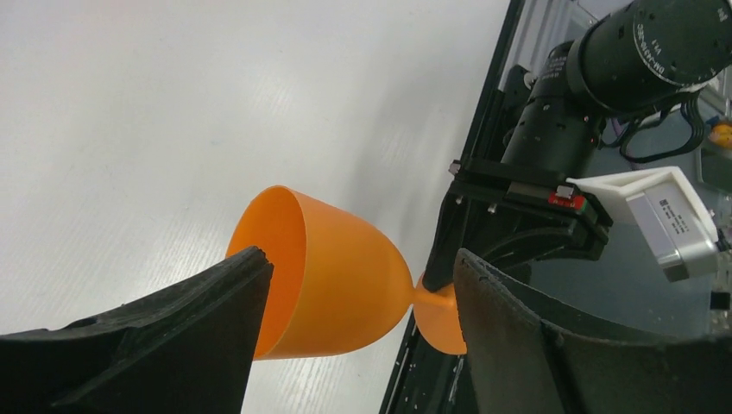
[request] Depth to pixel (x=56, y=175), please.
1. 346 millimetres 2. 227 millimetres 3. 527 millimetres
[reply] 1
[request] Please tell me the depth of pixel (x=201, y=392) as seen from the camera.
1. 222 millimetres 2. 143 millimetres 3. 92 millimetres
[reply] 3
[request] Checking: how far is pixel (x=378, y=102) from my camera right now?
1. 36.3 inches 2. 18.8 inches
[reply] 2
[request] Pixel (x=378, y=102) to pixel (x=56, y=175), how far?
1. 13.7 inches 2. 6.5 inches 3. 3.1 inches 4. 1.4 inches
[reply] 1
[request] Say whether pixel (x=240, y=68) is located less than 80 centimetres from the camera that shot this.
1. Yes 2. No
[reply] 1
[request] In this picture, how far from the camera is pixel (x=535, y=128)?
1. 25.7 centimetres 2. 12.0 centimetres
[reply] 1
